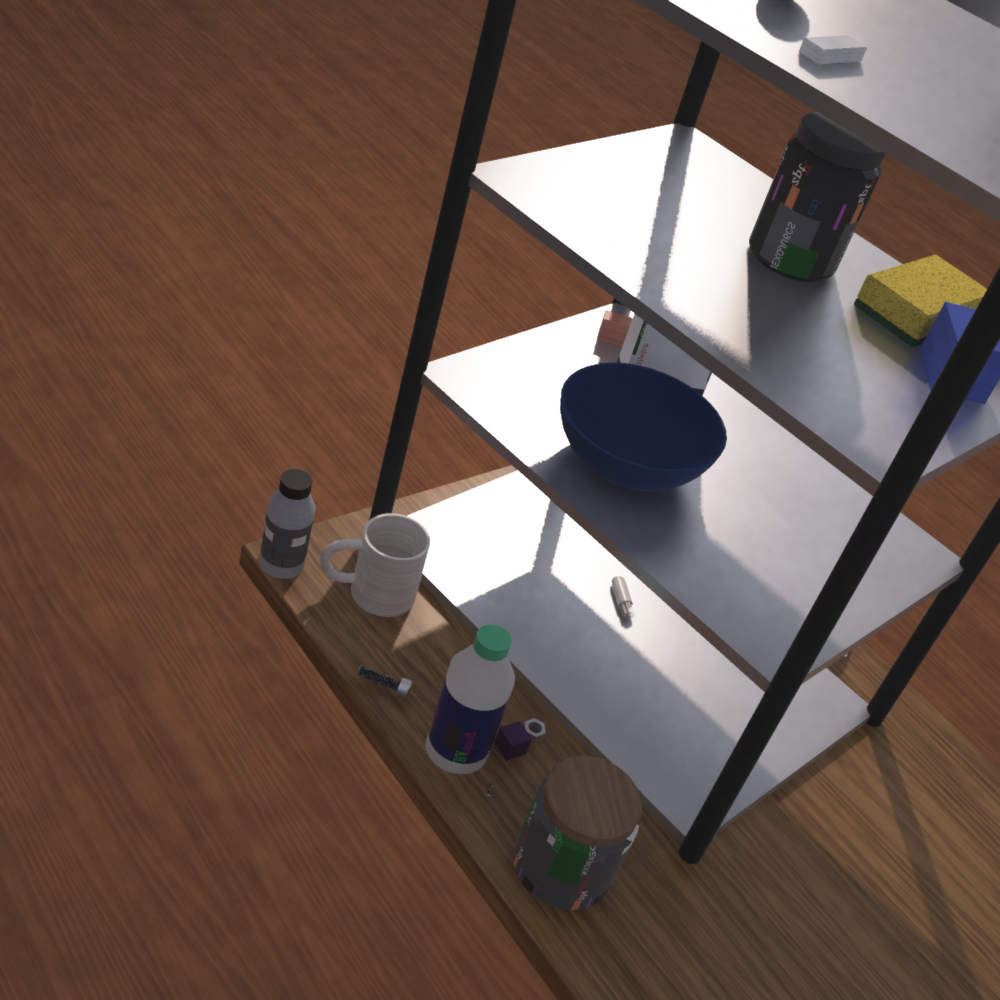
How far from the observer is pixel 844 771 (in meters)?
1.295

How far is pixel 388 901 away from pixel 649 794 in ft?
2.784

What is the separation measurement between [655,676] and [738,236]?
0.441m

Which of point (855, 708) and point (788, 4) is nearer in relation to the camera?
point (788, 4)

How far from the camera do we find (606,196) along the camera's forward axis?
1.137 meters

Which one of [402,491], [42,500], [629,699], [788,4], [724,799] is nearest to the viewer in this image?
[788,4]

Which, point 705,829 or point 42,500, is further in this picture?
point 42,500

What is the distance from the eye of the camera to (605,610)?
1.369 meters

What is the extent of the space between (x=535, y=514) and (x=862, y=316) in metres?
0.484

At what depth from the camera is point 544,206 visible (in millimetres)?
1097

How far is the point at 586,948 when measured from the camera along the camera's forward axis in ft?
3.546

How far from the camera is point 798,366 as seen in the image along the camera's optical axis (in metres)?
1.000

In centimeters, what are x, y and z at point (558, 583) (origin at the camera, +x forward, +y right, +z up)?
(138.3, 6.1, -8.7)

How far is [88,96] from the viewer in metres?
3.524

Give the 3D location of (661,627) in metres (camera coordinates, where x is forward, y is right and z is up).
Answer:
(1.369, 0.167, -0.132)

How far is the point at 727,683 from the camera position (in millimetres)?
1330

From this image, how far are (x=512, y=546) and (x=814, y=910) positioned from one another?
47.6cm
